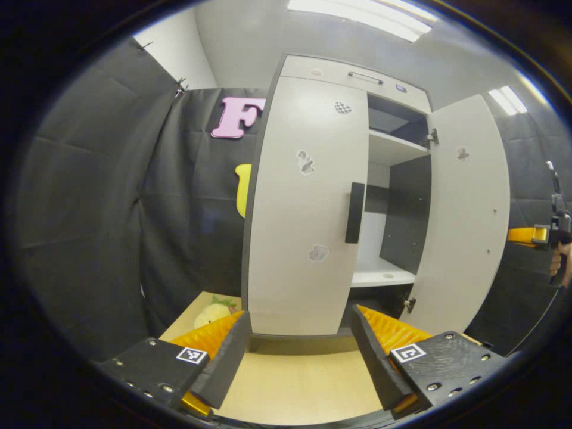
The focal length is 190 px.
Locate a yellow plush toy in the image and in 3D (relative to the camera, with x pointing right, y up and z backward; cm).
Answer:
(214,313), at (-25.3, -38.1, -54.2)

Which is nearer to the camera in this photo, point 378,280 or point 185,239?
point 378,280

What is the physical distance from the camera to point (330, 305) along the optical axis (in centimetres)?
46.8

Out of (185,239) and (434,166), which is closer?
(434,166)

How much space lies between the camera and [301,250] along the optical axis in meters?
0.445

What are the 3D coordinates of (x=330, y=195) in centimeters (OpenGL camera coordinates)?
(10.4, 5.2, -43.9)

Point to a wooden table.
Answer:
(300,381)

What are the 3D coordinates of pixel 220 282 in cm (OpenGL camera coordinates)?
(-36.7, -42.5, -95.3)

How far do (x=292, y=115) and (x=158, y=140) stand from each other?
2.837 feet

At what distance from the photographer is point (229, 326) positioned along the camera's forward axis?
0.111m

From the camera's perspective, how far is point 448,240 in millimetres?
382

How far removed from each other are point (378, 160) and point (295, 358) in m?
0.911

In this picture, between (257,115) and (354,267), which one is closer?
(354,267)

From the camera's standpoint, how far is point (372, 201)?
719mm

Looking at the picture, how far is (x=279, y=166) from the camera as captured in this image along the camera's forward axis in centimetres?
42.4

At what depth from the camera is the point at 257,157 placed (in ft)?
1.374

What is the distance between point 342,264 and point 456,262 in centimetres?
32.6

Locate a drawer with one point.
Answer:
(359, 75)

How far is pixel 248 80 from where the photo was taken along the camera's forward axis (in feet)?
5.852

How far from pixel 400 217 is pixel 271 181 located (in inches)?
20.60

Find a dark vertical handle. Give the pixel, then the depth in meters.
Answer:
(355, 212), 0.409 meters
